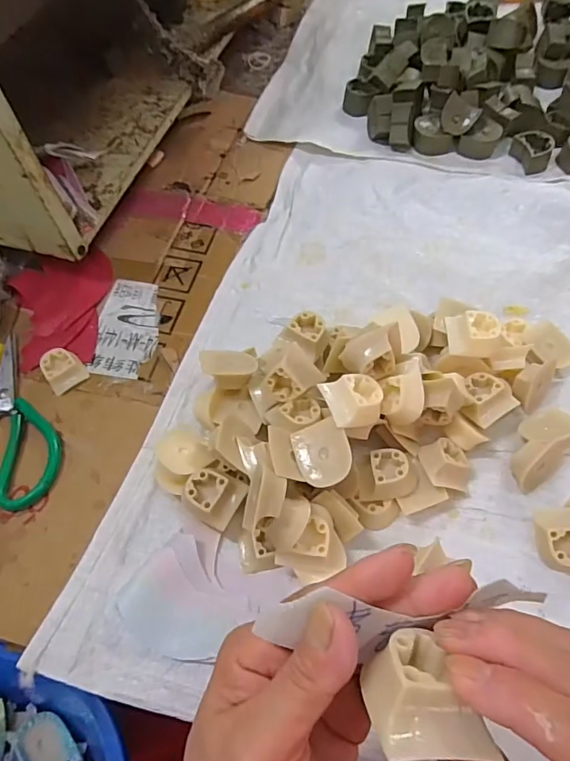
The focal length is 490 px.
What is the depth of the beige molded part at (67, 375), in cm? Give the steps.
Endpoints: (50, 349), (74, 387)
Actual size ≈ 4.5 cm
Apparent size = √((74 − 50)² + (387 − 349)²) = 45 px
Distance = focal length × actual size ÷ apparent size = 490 × 4.5 ÷ 45 = 49.0 cm
